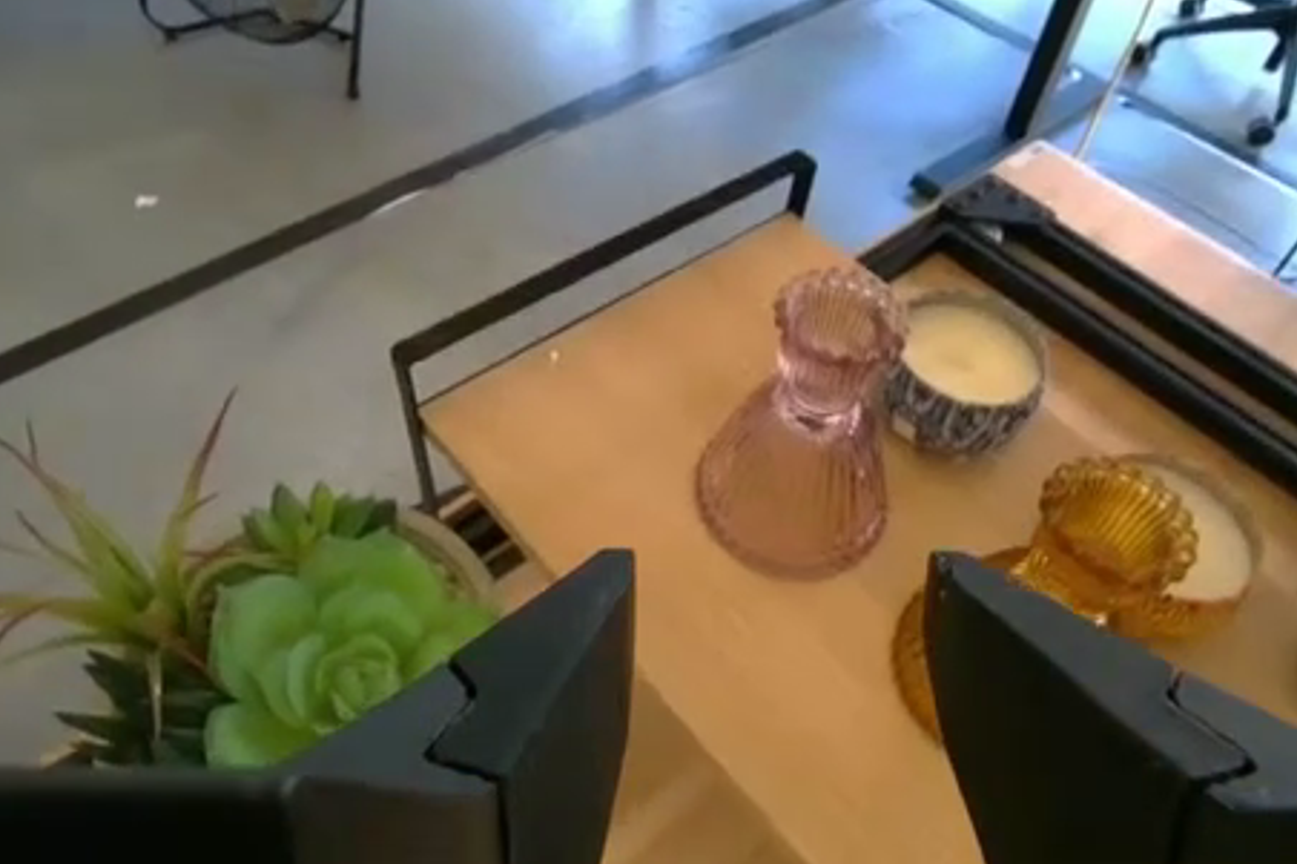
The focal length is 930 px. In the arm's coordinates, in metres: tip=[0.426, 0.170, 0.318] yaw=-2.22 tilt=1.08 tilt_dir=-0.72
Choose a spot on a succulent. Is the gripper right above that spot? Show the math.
Succulent: pixel (311, 618)
Spot straight below the gripper: below the picture
Gap right in the picture ≈ -0.105 m
Gap up in the picture ≈ 0.082 m
Picture right, in the arm's axes = (cos(yaw), sin(yaw)) = (cos(-2.22), sin(-2.22)) = (-0.605, -0.797)
Picture up, in the arm's axes = (-sin(yaw), cos(yaw)) = (0.797, -0.605)
Move = gap right × picture right + gap up × picture up = -0.105 × (-0.605, -0.797) + 0.082 × (0.797, -0.605) = (0.129, 0.034) m
Goal = tip + move = (0.426, 0.170) + (0.129, 0.034) = (0.555, 0.204) m
Distance to move = √(0.129² + 0.034²) = 0.133 m
Lined up (within 0.02 m)? 0.133 ≥ 0.02, so no
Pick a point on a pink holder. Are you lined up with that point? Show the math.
Pink holder: pixel (802, 434)
Spot straight below the gripper: below the picture
Gap right in the picture ≈ 0.041 m
Gap up in the picture ≈ 0.135 m
Picture right, in the arm's axes = (cos(yaw), sin(yaw)) = (cos(-2.22), sin(-2.22)) = (-0.605, -0.797)
Picture up, in the arm's axes = (-sin(yaw), cos(yaw)) = (0.797, -0.605)
Move = gap right × picture right + gap up × picture up = 0.041 × (-0.605, -0.797) + 0.135 × (0.797, -0.605) = (0.083, -0.114) m
Goal = tip + move = (0.426, 0.170) + (0.083, -0.114) = (0.509, 0.056) m
Distance to move = √(0.083² + (-0.114)²) = 0.141 m
Lined up (within 0.02 m)? 0.141 ≥ 0.02, so no
